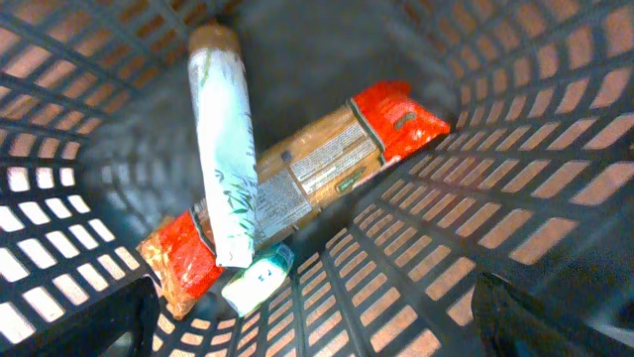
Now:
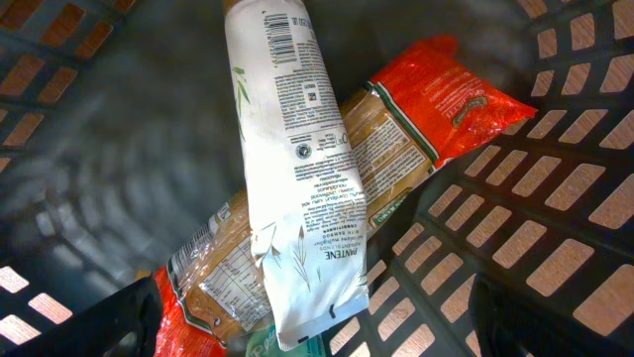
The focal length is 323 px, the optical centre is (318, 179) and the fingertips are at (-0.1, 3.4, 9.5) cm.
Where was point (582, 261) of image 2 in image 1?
[492, 213]
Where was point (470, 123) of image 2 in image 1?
[409, 131]
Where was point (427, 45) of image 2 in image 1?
[388, 83]
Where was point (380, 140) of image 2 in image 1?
[349, 135]
